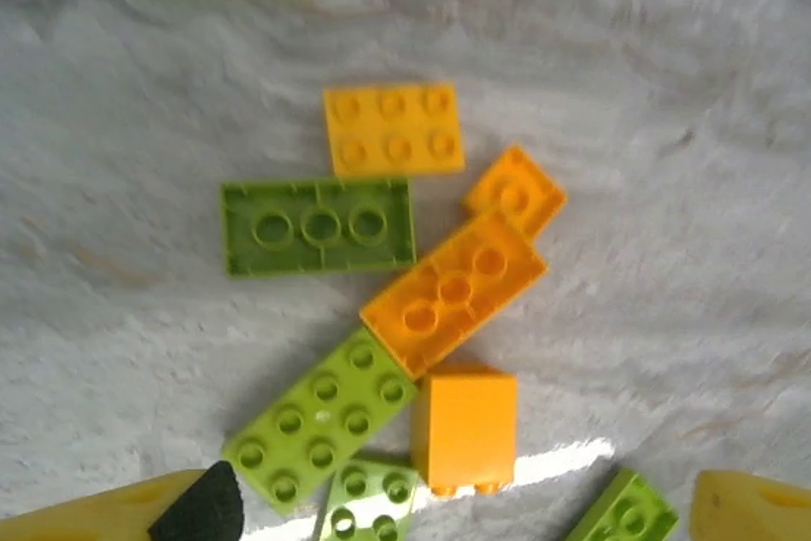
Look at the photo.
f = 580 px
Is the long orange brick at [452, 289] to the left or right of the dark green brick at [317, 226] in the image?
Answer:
right
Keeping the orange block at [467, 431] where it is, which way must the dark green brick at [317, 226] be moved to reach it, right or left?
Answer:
right
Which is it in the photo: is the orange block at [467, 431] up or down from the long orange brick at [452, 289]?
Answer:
down
